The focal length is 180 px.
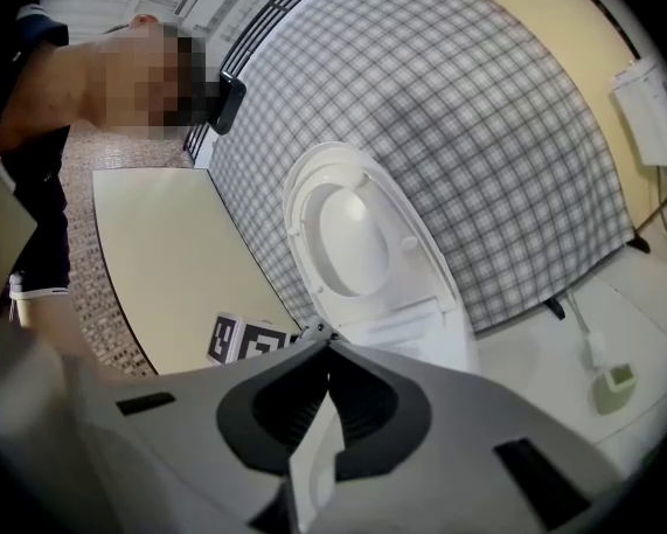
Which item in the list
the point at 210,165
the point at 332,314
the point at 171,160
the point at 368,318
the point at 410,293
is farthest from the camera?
the point at 171,160

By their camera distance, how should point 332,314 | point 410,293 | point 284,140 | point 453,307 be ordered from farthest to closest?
point 284,140
point 332,314
point 410,293
point 453,307

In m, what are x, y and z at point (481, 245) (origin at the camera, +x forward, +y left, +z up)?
(0.503, -0.504, 0.064)

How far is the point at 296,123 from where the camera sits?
59.8 cm

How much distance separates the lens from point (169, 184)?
825 mm

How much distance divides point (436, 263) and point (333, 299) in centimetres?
28.8

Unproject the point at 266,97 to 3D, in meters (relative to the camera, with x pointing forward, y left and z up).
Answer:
(0.595, 0.308, 0.800)

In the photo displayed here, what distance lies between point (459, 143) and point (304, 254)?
606 millimetres

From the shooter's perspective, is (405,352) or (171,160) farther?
(171,160)

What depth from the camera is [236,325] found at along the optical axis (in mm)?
166

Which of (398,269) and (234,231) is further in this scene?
(234,231)

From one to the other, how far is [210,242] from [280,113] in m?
0.842

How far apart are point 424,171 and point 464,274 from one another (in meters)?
0.385

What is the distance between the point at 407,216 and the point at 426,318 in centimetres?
22.5

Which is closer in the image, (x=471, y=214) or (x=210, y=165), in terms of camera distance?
(x=471, y=214)

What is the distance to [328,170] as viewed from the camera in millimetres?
411

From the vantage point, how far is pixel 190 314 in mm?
736

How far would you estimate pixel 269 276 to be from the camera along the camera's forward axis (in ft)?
3.886

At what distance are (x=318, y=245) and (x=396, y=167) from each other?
1.228 ft

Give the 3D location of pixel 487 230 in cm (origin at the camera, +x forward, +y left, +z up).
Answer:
(47.8, -51.2, 11.2)

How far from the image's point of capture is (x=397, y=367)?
2.83 inches

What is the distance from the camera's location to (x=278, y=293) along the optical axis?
1.211 m

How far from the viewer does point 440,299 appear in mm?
358
